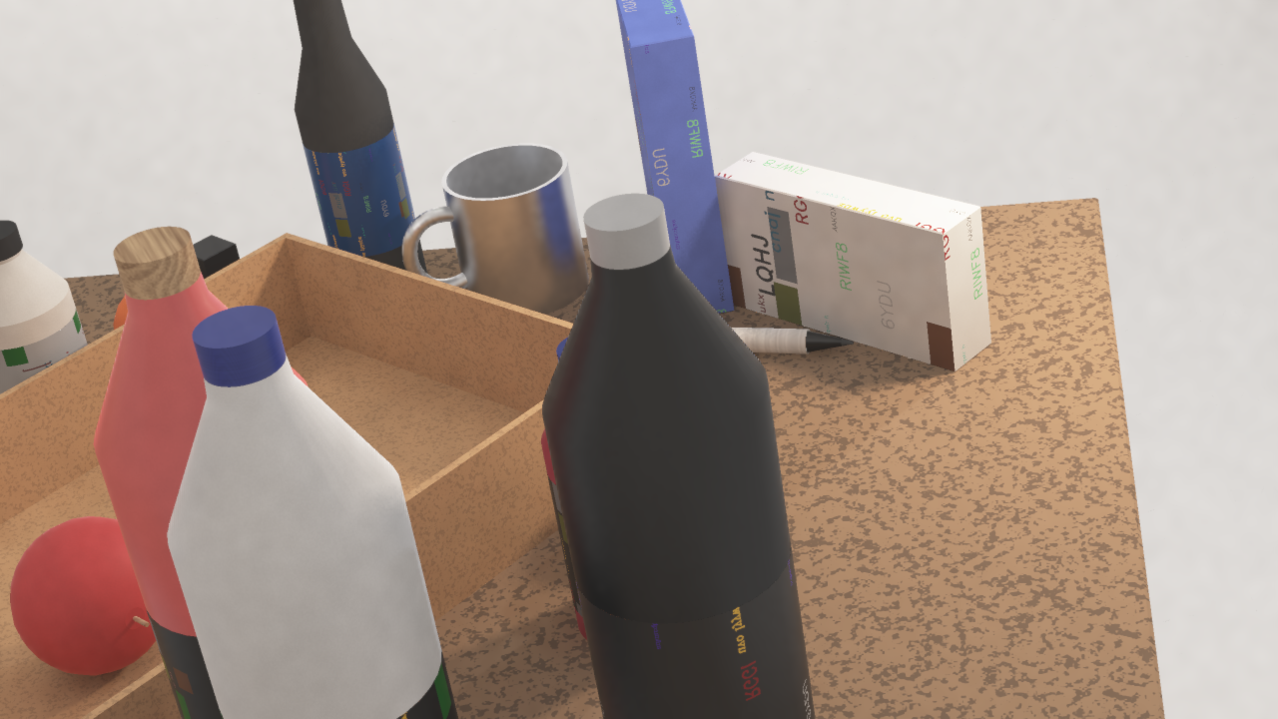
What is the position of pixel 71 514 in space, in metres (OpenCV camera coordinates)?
(-0.330, 0.090, 1.277)

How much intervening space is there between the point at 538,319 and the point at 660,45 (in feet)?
0.58

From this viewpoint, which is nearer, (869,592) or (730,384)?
(730,384)

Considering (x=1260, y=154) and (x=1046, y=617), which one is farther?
(x=1260, y=154)

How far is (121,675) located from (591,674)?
0.817ft

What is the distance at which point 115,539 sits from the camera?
1107 millimetres

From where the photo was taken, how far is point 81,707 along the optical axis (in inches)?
43.87

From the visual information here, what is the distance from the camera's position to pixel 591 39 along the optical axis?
145.31 inches

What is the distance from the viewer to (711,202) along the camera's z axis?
1.33 m

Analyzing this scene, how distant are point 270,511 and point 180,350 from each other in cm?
10.1

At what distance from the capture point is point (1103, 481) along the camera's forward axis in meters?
1.16

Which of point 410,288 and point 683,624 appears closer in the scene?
point 683,624

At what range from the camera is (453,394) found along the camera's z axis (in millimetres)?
1330

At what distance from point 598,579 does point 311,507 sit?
129mm

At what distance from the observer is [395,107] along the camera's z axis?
356.3 cm

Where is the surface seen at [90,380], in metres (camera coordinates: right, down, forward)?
(-0.325, 0.013, 1.302)

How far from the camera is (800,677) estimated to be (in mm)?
895
